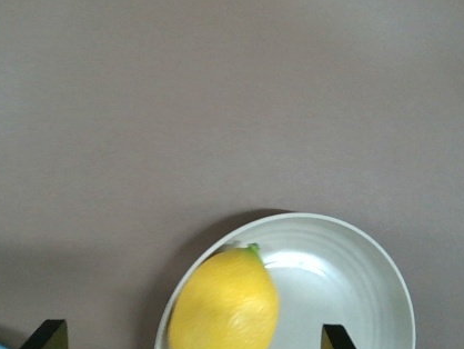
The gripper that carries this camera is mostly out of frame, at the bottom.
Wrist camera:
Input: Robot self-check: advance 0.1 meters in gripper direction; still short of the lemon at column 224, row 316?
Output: no
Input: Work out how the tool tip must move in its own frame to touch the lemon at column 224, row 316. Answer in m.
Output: 0.012 meters right / 0.022 meters down / 0.080 meters forward
